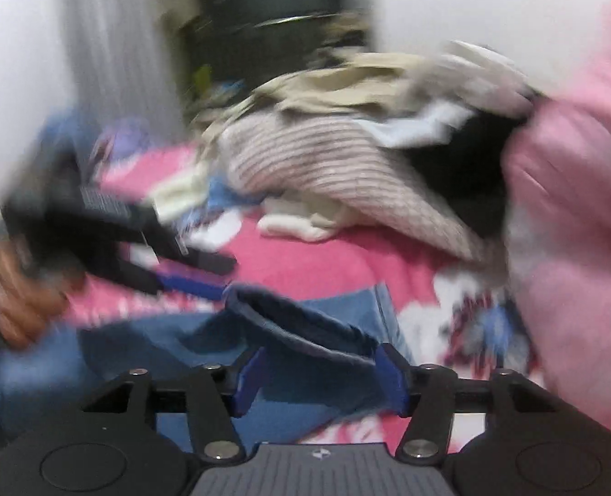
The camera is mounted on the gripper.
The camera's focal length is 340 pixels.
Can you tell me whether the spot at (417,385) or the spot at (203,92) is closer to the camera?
Of the spot at (417,385) and the spot at (203,92), the shallower in depth is the spot at (417,385).

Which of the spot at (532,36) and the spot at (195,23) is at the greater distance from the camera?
Between the spot at (195,23) and the spot at (532,36), the one that lies farther from the camera is the spot at (195,23).

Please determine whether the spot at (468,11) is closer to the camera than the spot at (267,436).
no

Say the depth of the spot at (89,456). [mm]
The photo places the spot at (89,456) at a depth of 44 millimetres.

